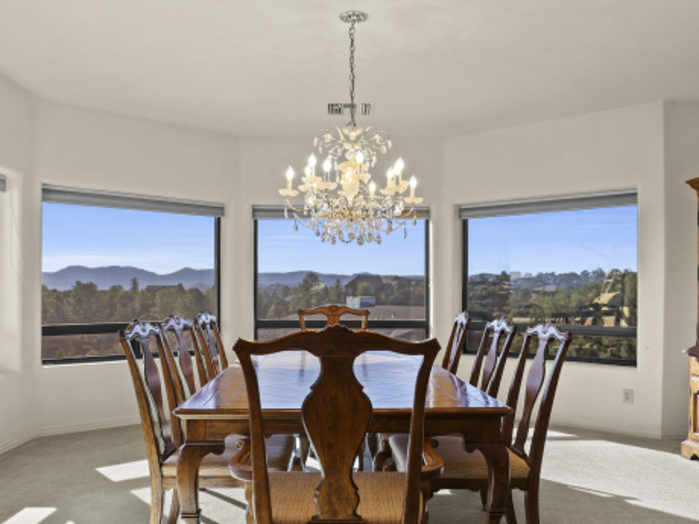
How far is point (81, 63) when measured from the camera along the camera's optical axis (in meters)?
4.50

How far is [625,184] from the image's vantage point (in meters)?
5.51

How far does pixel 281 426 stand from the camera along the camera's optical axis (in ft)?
7.35

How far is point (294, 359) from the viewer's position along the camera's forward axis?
13.5 feet

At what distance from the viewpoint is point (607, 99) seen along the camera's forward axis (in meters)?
5.30

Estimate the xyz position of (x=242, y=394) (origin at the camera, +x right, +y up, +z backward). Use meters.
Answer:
(-0.42, -0.52, -2.64)

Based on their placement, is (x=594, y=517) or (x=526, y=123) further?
(x=526, y=123)

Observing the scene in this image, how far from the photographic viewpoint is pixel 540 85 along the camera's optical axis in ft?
16.3

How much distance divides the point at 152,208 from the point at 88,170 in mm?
662

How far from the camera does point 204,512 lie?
3359 millimetres

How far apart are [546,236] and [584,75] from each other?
5.84 feet

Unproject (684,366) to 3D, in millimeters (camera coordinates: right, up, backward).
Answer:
(2599, -818, -5208)

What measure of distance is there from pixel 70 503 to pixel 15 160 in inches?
105

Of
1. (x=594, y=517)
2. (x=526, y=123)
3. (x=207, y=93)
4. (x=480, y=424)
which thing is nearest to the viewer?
(x=480, y=424)

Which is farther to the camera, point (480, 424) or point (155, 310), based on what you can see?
point (155, 310)

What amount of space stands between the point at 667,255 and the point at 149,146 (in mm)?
4340

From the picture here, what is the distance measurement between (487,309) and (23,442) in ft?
13.5

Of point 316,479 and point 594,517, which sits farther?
point 594,517

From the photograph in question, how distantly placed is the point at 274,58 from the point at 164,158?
1.99 metres

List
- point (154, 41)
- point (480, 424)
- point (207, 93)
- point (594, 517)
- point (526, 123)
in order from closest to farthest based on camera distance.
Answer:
1. point (480, 424)
2. point (594, 517)
3. point (154, 41)
4. point (207, 93)
5. point (526, 123)

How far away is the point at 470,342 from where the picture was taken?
659 centimetres

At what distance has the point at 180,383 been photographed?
331cm

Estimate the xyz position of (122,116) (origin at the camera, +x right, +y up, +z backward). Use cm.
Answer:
(-190, 121, -576)
